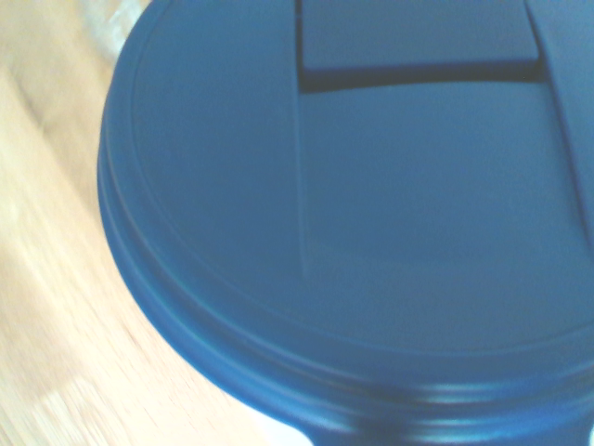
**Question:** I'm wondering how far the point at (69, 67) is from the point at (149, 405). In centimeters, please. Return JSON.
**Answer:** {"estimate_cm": 23.9}

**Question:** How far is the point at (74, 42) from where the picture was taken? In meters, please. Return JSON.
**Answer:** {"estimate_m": 0.399}

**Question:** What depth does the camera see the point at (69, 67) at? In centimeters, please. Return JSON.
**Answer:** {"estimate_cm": 39.7}

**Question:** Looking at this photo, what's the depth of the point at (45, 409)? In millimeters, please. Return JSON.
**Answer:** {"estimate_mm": 372}

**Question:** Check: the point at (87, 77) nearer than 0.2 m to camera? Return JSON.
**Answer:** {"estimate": false}

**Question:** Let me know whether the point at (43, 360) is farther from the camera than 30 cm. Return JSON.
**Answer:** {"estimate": true}

